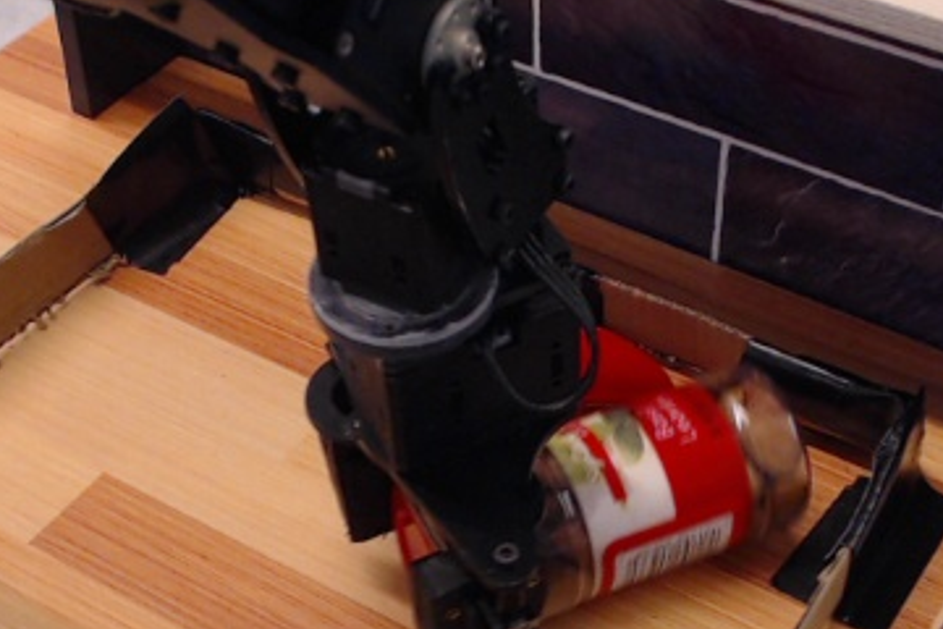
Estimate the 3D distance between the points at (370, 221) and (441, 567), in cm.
8.7
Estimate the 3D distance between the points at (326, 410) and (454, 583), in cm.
6.3
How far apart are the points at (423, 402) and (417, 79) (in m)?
0.09
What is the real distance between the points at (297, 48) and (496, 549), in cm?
13.3
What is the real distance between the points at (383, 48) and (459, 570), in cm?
13.6
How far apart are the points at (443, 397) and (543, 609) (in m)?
0.06
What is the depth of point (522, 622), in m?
0.35
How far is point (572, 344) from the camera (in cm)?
34.6
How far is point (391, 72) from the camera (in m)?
0.26
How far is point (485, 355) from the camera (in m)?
0.34
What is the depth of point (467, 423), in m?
0.35
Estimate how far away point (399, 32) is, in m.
0.25
